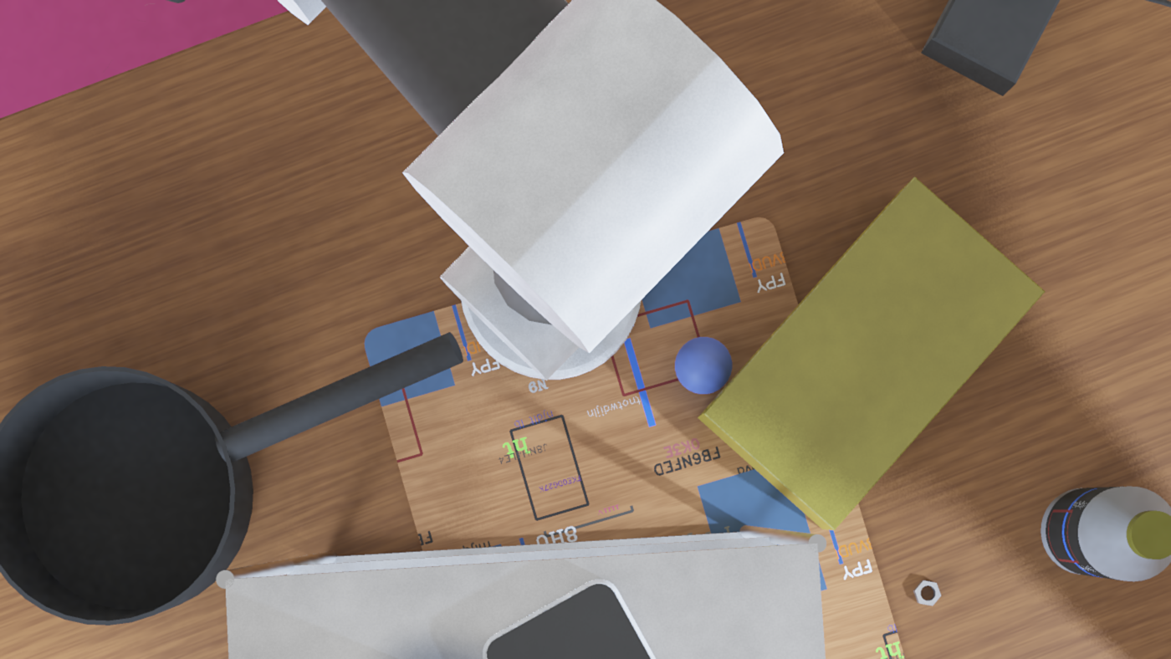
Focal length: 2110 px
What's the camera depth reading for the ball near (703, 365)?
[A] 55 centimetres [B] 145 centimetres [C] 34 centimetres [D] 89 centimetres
B
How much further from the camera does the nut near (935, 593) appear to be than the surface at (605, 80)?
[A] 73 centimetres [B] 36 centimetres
A
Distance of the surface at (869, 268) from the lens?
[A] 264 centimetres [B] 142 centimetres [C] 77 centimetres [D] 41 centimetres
B
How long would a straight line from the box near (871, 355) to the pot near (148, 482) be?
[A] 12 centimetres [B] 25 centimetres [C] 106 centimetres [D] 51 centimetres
D
